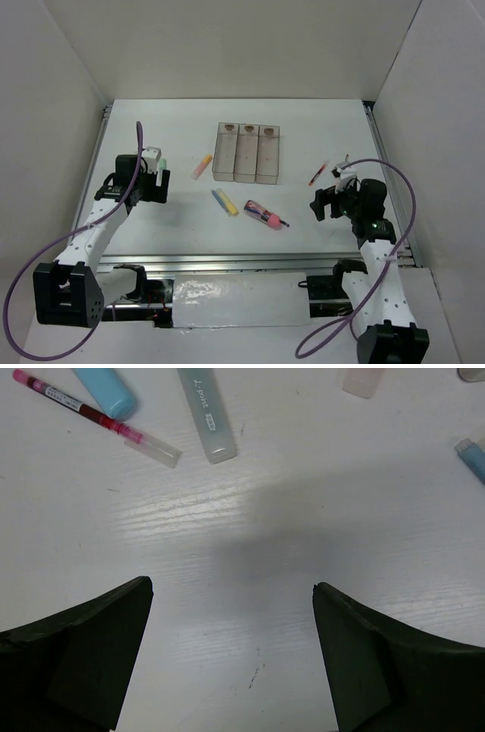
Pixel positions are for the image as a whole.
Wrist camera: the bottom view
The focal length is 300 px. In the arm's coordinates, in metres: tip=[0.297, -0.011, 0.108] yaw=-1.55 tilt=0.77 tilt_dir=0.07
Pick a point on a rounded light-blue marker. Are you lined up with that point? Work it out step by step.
Rounded light-blue marker: at (106, 389)
Spot straight below the gripper: (241, 559)
Gap right in the image ≈ -0.098 m
Gap up in the image ≈ 0.127 m
Image right, in the arm's axes = (cos(yaw), sin(yaw)) = (cos(-1.55), sin(-1.55)) = (0.021, -1.000)
Image up, in the arm's axes = (-sin(yaw), cos(yaw)) = (1.000, 0.021)
Move = gap right · image right + gap up · image up = -0.098 · (0.021, -1.000) + 0.127 · (1.000, 0.021) = (0.125, 0.101) m
New position = tip + move = (0.297, -0.011) + (0.125, 0.101) = (0.422, 0.090) m
Length of the move = √(0.125² + 0.101²) = 0.161 m
Lined up (within 0.02 m)? 0.161 ≥ 0.02, so no
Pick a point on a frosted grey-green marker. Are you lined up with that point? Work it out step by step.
Frosted grey-green marker: at (206, 413)
Spot straight below the gripper: (241, 559)
Gap right in the image ≈ -0.027 m
Gap up in the image ≈ 0.114 m
Image right, in the arm's axes = (cos(yaw), sin(yaw)) = (cos(-1.55), sin(-1.55)) = (0.021, -1.000)
Image up, in the arm's axes = (-sin(yaw), cos(yaw)) = (1.000, 0.021)
Move = gap right · image right + gap up · image up = -0.027 · (0.021, -1.000) + 0.114 · (1.000, 0.021) = (0.113, 0.029) m
New position = tip + move = (0.297, -0.011) + (0.113, 0.029) = (0.410, 0.018) m
Length of the move = √(0.113² + 0.029²) = 0.117 m
Lined up (within 0.02 m)? 0.117 ≥ 0.02, so no
